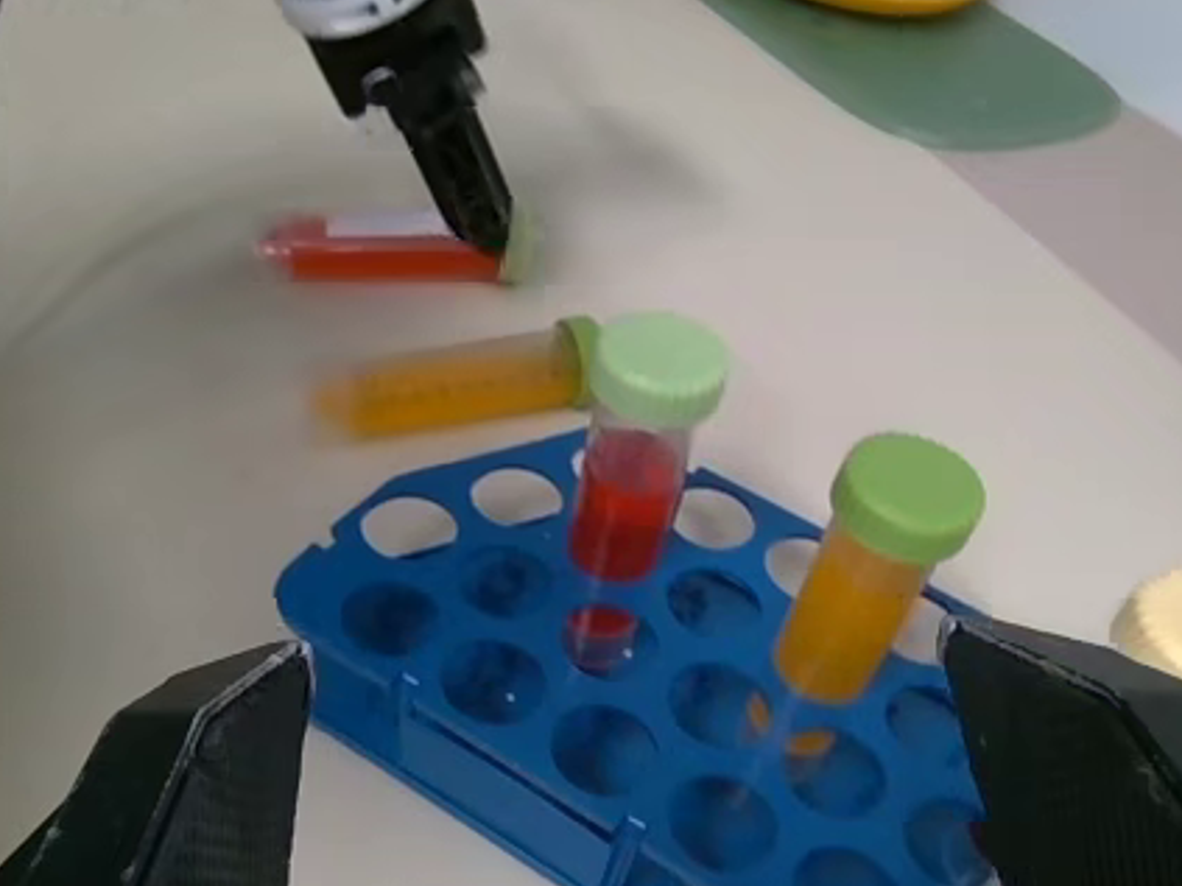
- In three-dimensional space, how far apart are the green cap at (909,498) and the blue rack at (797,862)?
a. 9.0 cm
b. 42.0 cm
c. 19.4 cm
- a
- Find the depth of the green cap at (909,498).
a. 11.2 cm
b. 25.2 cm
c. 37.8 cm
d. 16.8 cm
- b
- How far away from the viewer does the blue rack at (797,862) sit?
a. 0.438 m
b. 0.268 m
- b
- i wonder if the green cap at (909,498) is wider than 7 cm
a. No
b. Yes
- a
